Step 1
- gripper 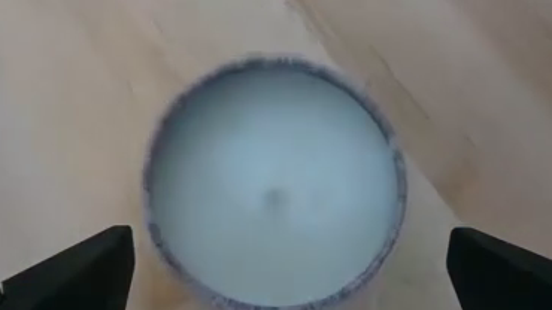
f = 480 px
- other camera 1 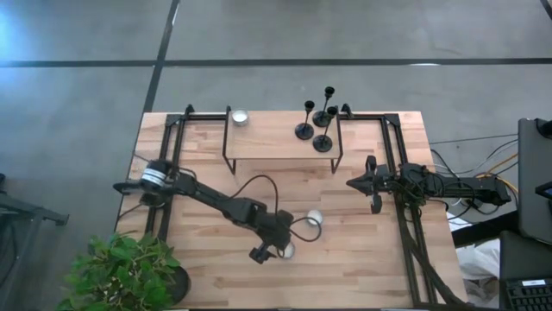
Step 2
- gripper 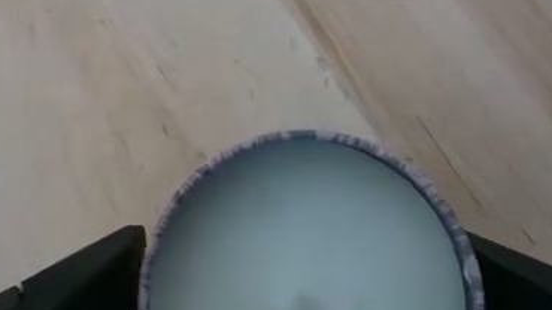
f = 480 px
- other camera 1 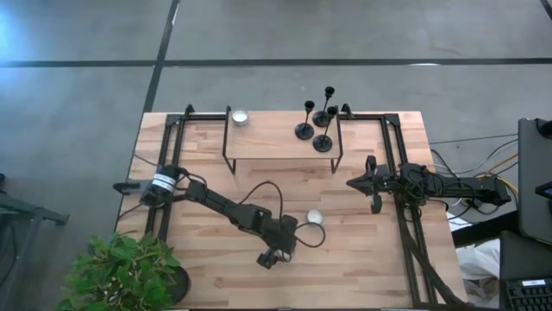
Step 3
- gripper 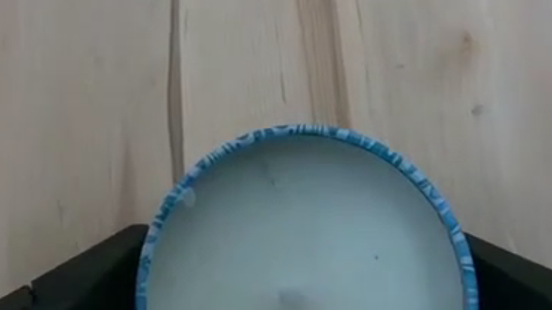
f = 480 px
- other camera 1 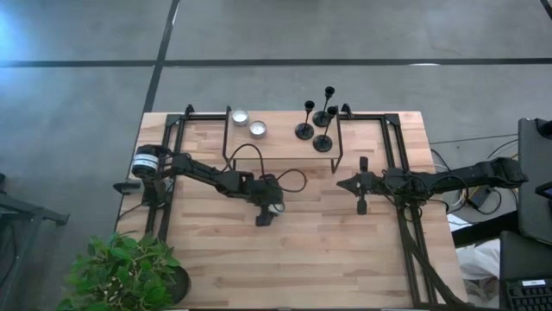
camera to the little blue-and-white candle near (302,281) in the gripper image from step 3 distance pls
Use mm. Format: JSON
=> {"result_mm": 94}
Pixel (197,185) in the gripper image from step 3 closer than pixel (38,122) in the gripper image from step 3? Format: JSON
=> {"result": true}
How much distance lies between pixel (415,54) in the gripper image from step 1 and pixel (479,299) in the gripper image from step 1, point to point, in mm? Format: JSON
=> {"result_mm": 104}
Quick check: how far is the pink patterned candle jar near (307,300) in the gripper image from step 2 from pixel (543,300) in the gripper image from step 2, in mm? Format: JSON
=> {"result_mm": 37}
